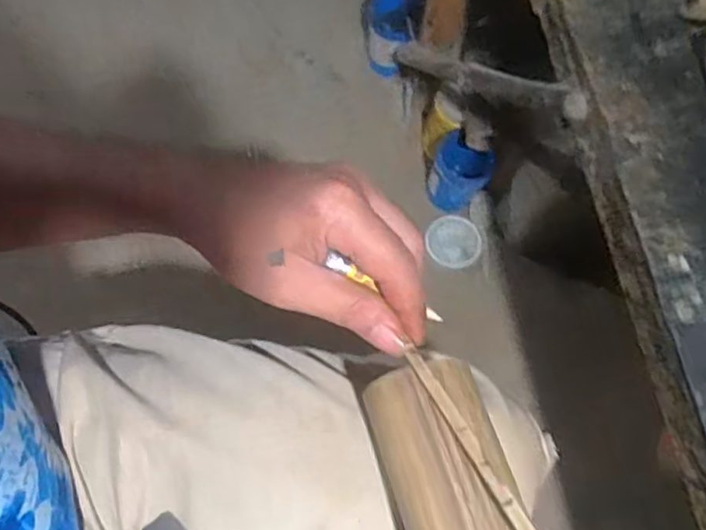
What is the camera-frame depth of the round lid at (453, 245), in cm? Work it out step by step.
Opposite edges: (424, 242), (483, 242)
Actual size across the line of sight: about 9.5 cm
Apparent size = 483 - 424 = 59 px
Focal length: about 620 px
Depth = focal length * actual size / apparent size = 620 * 9.5 / 59 = 99.8 cm
